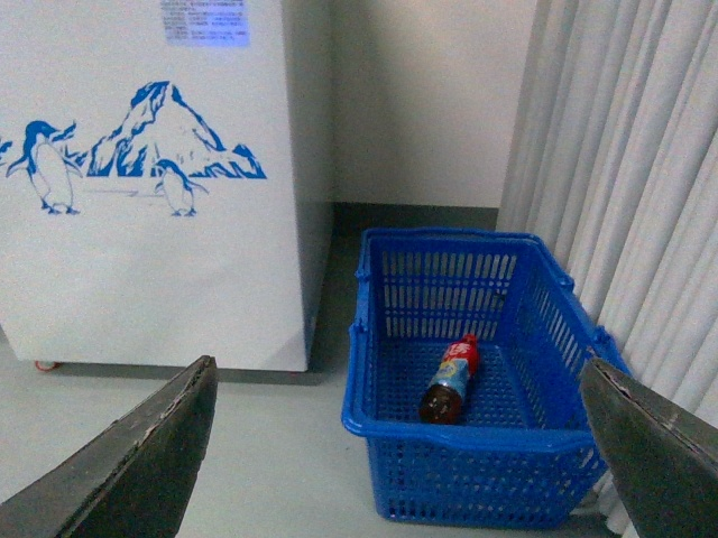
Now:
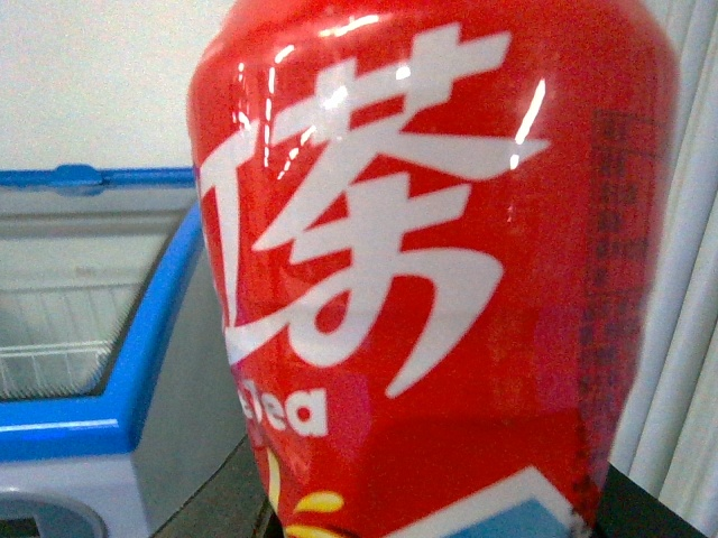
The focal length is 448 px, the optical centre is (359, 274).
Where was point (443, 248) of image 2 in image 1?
out of view
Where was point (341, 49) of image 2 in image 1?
out of view
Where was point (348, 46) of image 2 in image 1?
out of view
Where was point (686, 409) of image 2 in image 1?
out of view
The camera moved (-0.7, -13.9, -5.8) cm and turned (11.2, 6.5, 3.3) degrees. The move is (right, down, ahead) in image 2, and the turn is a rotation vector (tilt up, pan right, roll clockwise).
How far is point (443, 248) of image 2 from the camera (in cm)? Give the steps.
Same point in image 1: out of view, so can't triangulate
Estimated depth: about 5.8 cm
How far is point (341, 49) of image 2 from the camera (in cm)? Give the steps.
Same point in image 1: out of view, so can't triangulate
Estimated depth: about 5.5 cm
